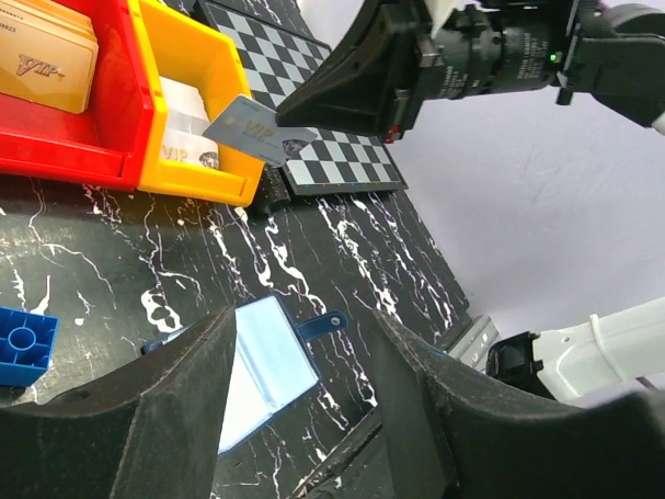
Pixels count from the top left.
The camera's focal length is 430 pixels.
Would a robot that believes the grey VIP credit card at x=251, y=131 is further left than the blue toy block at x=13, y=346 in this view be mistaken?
yes
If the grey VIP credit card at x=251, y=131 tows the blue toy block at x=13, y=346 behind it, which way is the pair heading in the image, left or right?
right
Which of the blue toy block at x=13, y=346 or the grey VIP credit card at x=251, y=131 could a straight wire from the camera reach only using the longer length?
the grey VIP credit card
